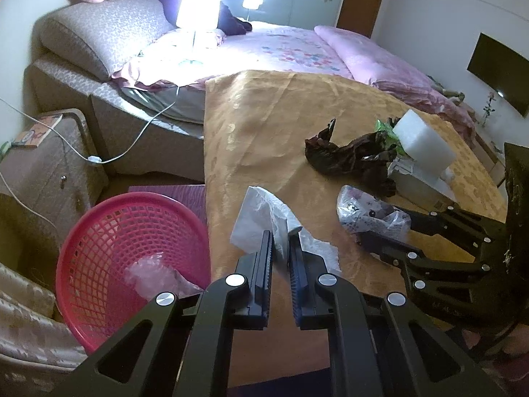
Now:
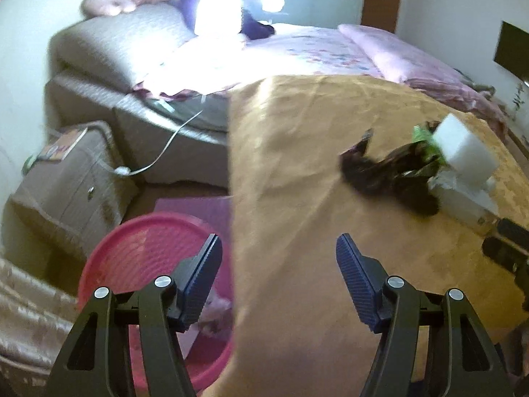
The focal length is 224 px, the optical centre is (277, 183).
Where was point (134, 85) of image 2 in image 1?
[112, 73]
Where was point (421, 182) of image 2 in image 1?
[379, 166]
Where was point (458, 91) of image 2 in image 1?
[426, 95]
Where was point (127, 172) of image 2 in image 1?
[99, 161]
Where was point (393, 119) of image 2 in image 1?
[358, 114]
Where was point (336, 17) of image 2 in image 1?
[314, 18]
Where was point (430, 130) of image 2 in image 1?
[392, 125]
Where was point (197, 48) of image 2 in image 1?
[175, 41]
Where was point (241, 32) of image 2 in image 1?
[218, 27]
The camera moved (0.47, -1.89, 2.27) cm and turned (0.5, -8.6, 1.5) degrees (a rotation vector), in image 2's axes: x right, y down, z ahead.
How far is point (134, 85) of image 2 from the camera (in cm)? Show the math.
Same point in image 1: (112, 73)
Lens distortion: too large to triangulate
Depth ≈ 70.8 cm
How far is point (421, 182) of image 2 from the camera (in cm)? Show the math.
Same point in image 1: (379, 166)
Lens distortion: too large to triangulate
Depth ≈ 18.0 cm
